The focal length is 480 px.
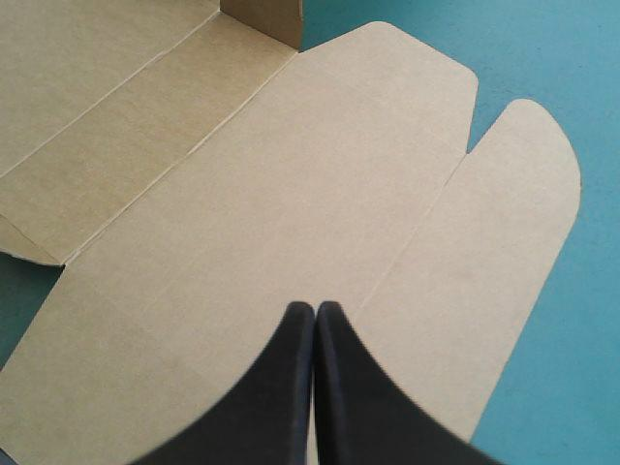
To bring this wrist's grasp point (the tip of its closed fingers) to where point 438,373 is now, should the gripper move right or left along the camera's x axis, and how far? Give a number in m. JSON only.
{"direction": "right", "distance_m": 0.086}

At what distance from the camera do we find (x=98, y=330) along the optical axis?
0.317 m

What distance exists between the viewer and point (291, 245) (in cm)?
36.0

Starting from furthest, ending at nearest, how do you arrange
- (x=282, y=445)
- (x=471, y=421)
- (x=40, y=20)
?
(x=40, y=20), (x=471, y=421), (x=282, y=445)

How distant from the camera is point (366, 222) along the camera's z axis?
14.79 inches

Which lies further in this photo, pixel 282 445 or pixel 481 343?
pixel 481 343

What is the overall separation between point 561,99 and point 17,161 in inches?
18.85

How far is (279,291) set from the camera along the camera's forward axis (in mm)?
341

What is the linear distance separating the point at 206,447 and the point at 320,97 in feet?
1.297

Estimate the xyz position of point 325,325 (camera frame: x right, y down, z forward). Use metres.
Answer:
(0.004, 0.025, 0.103)

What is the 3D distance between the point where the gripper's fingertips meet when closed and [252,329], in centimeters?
21.3

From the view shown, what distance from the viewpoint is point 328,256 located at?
1.176 feet

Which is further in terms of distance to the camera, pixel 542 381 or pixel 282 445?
pixel 542 381

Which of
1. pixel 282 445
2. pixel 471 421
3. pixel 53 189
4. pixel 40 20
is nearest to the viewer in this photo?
pixel 282 445

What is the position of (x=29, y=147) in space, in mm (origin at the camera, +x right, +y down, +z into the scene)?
(-220, -49, 380)

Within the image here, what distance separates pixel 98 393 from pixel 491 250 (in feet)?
0.966

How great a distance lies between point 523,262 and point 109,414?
0.308 m

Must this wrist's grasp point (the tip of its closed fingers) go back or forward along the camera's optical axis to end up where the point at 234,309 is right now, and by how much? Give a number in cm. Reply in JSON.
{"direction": "forward", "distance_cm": 21.0}

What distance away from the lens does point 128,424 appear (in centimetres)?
29.2

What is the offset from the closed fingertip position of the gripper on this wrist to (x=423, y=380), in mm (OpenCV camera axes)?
(75, 81, 198)

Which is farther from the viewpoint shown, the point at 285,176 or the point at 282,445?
the point at 285,176

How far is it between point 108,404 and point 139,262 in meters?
0.094

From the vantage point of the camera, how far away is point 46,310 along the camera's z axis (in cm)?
32.0

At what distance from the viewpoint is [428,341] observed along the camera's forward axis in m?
0.334

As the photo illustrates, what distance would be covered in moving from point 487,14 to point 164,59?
1.104ft

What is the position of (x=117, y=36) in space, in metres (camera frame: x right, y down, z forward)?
(-0.176, -0.160, 0.445)

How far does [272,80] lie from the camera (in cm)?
43.7
